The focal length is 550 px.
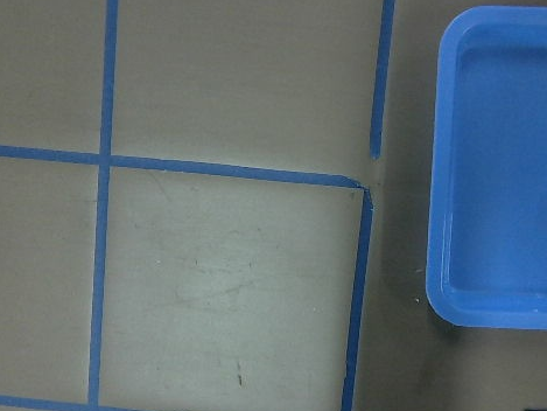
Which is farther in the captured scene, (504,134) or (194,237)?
(194,237)

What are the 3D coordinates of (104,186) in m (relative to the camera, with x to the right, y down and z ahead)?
(-0.151, -0.017, 0.506)

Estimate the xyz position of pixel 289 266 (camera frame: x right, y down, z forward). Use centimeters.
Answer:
(1.5, 5.6, 49.6)

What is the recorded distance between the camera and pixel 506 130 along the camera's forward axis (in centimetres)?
45.5

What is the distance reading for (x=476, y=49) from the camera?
1.464ft

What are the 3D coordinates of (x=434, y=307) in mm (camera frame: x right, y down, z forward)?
(133, 84, 439)

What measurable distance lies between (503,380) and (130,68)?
43.9 cm

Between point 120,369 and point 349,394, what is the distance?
0.714 feet

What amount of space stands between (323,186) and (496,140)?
15.4 cm

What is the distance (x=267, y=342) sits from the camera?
50.8 cm

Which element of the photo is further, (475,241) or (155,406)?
(155,406)

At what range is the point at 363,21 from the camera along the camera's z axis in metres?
0.46

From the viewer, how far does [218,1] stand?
1.538ft

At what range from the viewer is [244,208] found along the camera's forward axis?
1.619 feet

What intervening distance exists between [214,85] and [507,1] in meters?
0.26

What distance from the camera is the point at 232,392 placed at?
0.52m

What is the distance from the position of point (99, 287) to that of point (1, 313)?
0.10m

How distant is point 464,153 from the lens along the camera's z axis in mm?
462

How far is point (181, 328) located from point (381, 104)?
0.899ft

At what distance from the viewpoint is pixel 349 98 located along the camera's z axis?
1.536 ft
